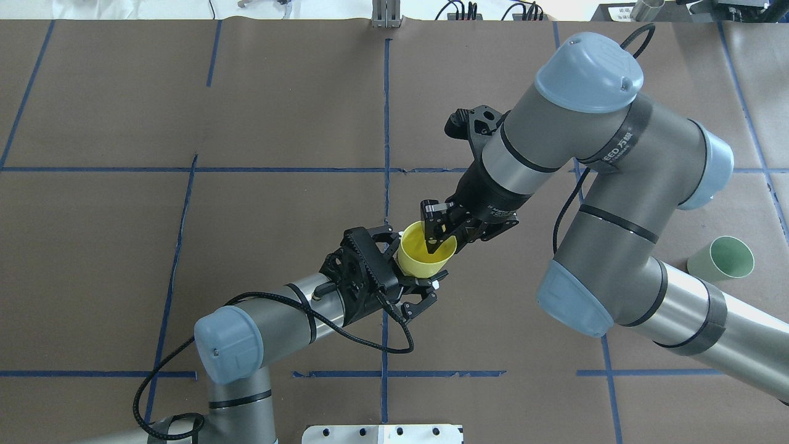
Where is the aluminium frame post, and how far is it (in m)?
(385, 13), 0.990 m
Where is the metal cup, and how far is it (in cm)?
(642, 10), 108.3 cm
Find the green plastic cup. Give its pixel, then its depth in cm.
(728, 256), 80.1 cm
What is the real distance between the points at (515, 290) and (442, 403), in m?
0.244
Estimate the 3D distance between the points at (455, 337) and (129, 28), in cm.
103.0
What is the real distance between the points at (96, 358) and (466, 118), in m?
0.754
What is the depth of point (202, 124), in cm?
93.3
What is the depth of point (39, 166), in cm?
89.4
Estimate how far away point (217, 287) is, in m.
0.808
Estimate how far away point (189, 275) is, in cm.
81.9
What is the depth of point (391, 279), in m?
0.474
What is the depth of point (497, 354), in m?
0.769
